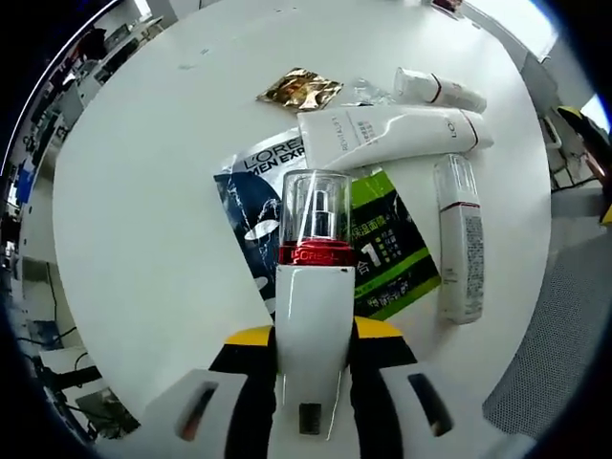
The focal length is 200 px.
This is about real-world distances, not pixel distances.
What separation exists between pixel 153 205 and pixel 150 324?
11.1 centimetres

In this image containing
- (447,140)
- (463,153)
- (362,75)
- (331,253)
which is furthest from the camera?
(362,75)

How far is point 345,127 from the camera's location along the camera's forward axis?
0.136 metres

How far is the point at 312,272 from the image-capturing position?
89mm

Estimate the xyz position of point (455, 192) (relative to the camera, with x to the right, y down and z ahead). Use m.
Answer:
(0.102, -0.026, 0.115)

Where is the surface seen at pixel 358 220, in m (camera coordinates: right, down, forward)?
(0.032, -0.006, 0.134)

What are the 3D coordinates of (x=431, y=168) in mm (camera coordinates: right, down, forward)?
(104, -51, 145)

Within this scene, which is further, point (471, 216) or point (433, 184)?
point (433, 184)

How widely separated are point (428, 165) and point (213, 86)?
0.245m

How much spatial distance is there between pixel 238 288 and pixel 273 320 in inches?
1.29

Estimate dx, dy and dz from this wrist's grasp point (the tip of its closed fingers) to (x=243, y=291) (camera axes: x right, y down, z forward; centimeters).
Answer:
(-4.4, -0.7, 0.6)

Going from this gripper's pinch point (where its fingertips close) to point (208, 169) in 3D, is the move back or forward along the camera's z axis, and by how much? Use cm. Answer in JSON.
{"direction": "forward", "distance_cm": 2.5}

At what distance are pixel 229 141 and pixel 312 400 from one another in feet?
0.644

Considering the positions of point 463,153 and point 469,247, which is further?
point 463,153

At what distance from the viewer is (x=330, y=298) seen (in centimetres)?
8.8

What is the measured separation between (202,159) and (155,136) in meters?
0.096

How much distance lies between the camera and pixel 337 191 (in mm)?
97

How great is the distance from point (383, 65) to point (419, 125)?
13.0 centimetres

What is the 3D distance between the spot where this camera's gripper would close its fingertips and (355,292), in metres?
0.033

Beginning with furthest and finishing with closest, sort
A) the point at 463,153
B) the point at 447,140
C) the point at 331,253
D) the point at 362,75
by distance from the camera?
1. the point at 362,75
2. the point at 463,153
3. the point at 447,140
4. the point at 331,253

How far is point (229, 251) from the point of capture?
0.446 feet

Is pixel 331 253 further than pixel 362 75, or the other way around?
pixel 362 75

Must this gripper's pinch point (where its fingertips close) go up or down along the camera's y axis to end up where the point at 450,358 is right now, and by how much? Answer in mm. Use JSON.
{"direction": "down", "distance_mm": 59}

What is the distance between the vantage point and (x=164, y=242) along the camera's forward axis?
0.138m

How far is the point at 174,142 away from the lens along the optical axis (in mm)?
159

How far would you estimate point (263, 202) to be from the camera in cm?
13.7

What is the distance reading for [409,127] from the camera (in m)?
0.127
